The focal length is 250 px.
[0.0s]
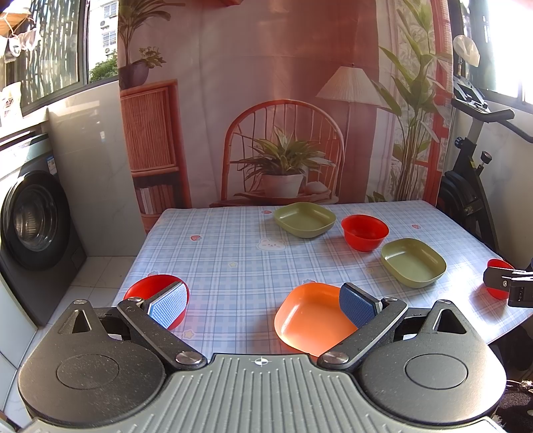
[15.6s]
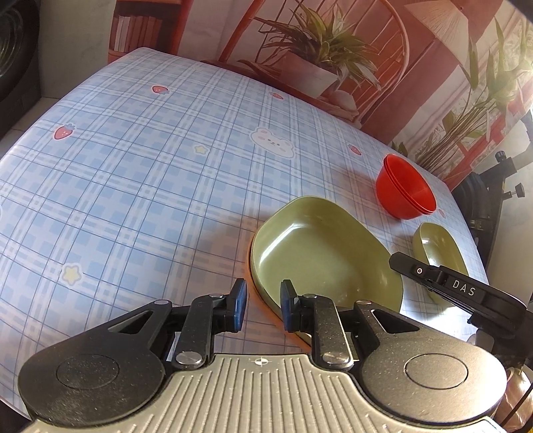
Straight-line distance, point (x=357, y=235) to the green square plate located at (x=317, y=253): forty-six millimetres.
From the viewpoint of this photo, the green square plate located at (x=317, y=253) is two hundred twenty-six millimetres away.
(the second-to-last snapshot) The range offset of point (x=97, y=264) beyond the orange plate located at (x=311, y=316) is eight hundred nine millimetres.
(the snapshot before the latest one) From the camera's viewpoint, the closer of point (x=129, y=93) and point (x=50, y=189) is point (x=129, y=93).
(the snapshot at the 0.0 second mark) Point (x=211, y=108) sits six hundred forty-one millimetres from the camera.
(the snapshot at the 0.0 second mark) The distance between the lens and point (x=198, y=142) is six hundred eighty-nine millimetres.
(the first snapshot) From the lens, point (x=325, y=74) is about six hundred fourteen millimetres away.
